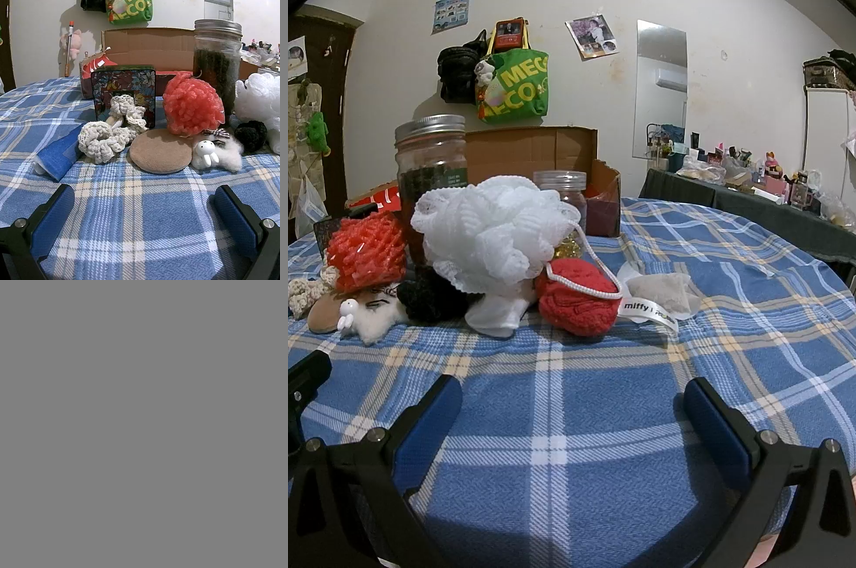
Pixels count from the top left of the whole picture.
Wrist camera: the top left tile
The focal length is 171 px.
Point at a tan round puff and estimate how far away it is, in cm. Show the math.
Position in the image: (160, 151)
Edge pixels: (129, 149), (191, 153)
Size in the image = √((191 - 129)² + (153 - 149)²) = 62 px
True size ≈ 5.2 cm
Depth = focal length · true size / size in the image = 171 · 5.2 / 62 = 14.3 cm
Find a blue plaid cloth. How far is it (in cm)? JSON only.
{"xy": [139, 226], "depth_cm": 8.9}
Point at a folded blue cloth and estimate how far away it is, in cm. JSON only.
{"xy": [57, 155], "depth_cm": 12.4}
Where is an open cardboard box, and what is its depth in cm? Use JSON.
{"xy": [153, 45], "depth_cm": 45.3}
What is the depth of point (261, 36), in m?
1.137
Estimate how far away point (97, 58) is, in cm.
36.2
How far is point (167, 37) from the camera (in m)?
0.440
